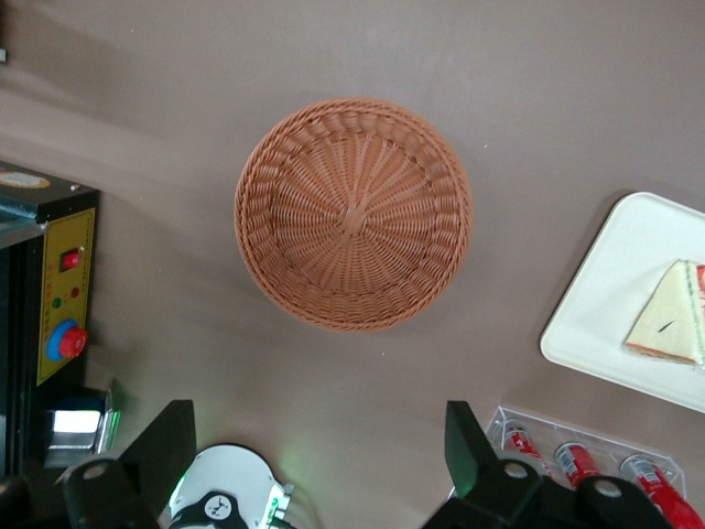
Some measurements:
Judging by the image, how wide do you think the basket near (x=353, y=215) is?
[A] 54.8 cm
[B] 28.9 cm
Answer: B
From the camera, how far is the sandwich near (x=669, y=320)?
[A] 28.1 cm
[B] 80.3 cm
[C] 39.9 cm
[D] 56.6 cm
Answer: D
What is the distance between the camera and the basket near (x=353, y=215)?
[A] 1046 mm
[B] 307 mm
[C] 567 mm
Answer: C
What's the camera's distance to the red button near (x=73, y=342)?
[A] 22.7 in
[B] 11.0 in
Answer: A
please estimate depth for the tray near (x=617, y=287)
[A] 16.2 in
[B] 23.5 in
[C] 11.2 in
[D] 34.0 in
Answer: B
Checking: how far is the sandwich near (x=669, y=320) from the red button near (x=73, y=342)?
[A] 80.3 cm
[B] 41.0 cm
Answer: A
